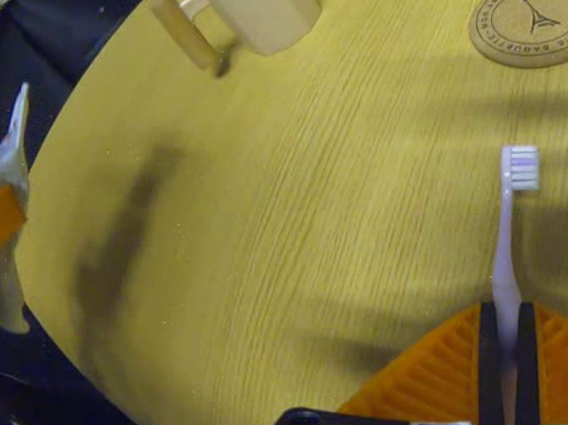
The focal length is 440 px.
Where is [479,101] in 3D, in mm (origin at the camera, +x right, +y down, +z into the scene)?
(112, -73, 221)

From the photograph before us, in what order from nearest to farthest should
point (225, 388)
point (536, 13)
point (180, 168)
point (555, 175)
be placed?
1. point (555, 175)
2. point (536, 13)
3. point (225, 388)
4. point (180, 168)

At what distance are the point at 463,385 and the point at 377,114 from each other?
207 millimetres

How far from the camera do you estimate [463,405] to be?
9.0 cm

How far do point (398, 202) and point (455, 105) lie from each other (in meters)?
0.075

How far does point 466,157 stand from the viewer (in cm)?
21.5

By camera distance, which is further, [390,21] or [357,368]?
[390,21]

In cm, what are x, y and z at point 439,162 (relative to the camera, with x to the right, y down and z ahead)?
(8.6, -3.1, 22.4)

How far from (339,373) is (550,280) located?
4.90 inches

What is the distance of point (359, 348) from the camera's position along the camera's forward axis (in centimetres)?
21.9

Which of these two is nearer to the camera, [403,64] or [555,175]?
[555,175]

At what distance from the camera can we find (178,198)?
353mm

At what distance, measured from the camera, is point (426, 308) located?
20.3 centimetres

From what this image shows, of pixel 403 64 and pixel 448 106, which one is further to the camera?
pixel 403 64

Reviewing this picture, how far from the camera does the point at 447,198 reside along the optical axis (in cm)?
21.4

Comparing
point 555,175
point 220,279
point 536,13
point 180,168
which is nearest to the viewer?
point 555,175

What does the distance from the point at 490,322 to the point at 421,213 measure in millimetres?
106

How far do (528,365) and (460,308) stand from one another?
0.095 meters

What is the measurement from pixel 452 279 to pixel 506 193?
0.198 ft

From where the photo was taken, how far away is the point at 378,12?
0.995ft

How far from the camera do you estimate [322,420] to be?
8.7cm

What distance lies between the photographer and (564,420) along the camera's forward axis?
0.239 ft

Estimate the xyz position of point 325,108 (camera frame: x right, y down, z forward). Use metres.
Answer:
(0.027, -0.082, 0.293)
